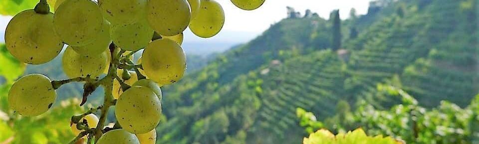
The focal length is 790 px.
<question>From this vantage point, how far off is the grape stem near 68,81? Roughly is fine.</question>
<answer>22 centimeters</answer>
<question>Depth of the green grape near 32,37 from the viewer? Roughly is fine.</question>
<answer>21 centimeters</answer>
